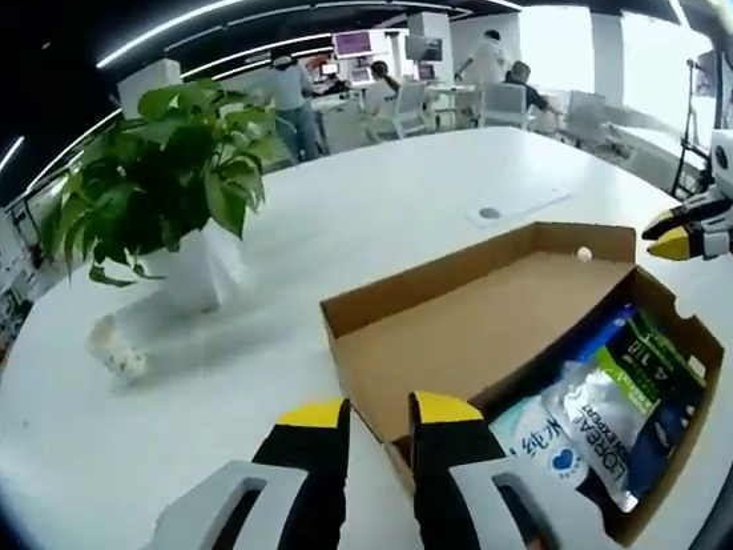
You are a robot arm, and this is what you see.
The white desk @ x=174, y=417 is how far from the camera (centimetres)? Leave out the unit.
24.0
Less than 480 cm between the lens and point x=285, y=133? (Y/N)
Y
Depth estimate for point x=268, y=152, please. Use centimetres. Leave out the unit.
37.2
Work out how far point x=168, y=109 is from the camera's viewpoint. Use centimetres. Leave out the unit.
18.5
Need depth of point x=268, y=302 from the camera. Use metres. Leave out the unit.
0.367
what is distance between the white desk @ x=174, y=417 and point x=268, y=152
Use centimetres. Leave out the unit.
37.8
